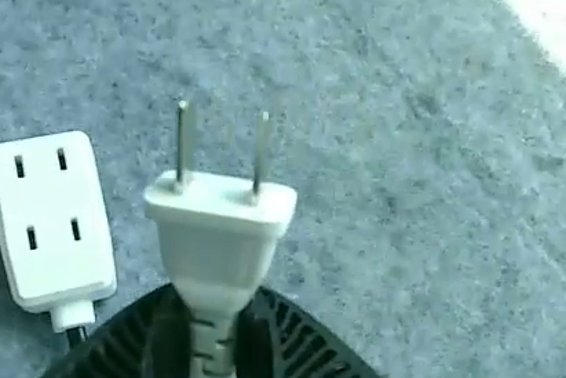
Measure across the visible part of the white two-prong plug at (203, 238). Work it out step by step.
Real size ≈ 2.1 cm
Opposite edges: (152, 219), (270, 264)
Size in pixels = sqrt((270 - 152)^2 + (264 - 219)^2) = 126 px
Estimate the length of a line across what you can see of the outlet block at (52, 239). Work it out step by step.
Real size ≈ 2.9 cm
Opposite edges: (1, 249), (109, 229)
Size in pixels = sqrt((109 - 1)^2 + (249 - 229)^2) = 110 px
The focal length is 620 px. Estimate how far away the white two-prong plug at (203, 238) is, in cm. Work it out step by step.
Depth = focal length * real size / size in pixels = 620 * 2.1 / 126 = 10.3 cm
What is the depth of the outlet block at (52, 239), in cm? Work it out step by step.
Depth = focal length * real size / size in pixels = 620 * 2.9 / 110 = 16.3 cm
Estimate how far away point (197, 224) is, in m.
0.10
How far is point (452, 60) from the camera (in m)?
0.23
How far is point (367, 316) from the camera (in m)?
0.20
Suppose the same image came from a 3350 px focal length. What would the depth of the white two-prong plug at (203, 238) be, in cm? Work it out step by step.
Depth = focal length * real size / size in pixels = 3350 * 2.1 / 126 = 55.8 cm
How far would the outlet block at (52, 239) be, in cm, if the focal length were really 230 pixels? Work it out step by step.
Depth = focal length * real size / size in pixels = 230 * 2.9 / 110 = 6.1 cm
